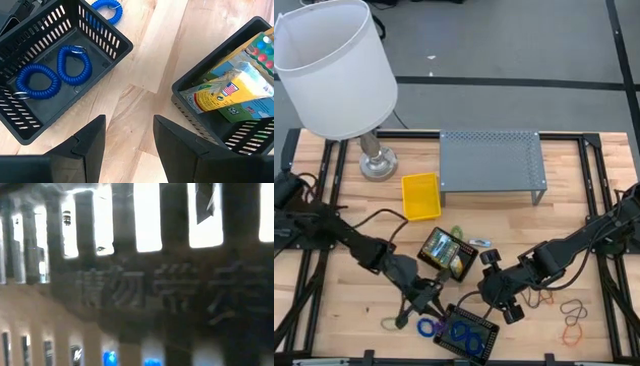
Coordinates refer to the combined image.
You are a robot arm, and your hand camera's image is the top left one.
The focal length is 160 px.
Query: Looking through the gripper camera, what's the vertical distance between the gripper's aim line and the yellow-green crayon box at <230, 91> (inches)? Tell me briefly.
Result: Estimate: 0.2 in up.
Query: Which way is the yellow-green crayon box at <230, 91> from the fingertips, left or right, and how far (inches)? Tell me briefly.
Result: Something like 3.6 in right.
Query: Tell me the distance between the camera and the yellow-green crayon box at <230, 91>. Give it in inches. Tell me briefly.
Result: About 5.7 in from the camera.
